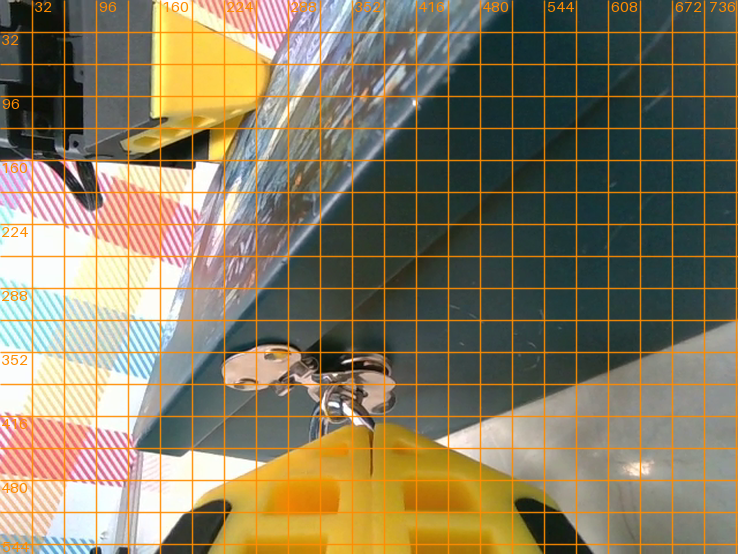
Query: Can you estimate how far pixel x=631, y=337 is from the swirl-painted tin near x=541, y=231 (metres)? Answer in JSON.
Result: {"estimate_m": 0.037}
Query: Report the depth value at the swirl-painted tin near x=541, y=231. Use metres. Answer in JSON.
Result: {"estimate_m": 0.065}
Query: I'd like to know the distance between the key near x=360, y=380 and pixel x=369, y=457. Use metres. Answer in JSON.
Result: {"estimate_m": 0.027}
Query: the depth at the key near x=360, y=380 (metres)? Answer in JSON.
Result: {"estimate_m": 0.101}
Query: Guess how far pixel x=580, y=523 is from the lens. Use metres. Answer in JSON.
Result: {"estimate_m": 0.090}
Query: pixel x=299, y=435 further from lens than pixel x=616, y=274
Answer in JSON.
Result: {"estimate": true}
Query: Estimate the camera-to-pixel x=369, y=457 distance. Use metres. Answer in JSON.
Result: {"estimate_m": 0.076}
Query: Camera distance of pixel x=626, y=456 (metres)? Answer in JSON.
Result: {"estimate_m": 0.087}
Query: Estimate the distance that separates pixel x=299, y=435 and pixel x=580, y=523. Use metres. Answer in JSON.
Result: {"estimate_m": 0.082}
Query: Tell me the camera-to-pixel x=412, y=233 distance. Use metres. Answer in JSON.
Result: {"estimate_m": 0.060}
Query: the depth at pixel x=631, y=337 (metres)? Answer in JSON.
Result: {"estimate_m": 0.086}
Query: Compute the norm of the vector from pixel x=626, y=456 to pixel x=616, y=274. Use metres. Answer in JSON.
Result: {"estimate_m": 0.040}
